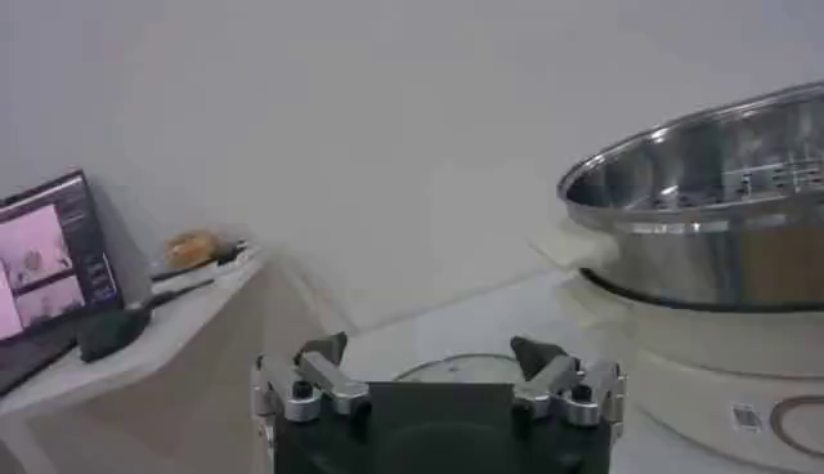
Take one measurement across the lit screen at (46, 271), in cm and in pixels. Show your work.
Actual size ~ 22.6 cm
Edges: (23, 193), (60, 316)
Size in the image = sqrt((60 - 23)**2 + (316 - 193)**2) = 128 px
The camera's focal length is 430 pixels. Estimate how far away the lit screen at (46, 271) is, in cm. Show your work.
Depth = focal length * actual size / size in the image = 430 * 22.6 / 128 = 75.9 cm
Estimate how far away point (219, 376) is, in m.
0.83
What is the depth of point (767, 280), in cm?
25.2
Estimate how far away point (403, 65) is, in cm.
66.3
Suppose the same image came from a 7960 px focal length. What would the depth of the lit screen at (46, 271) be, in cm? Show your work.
Depth = focal length * actual size / size in the image = 7960 * 22.6 / 128 = 1405.4 cm
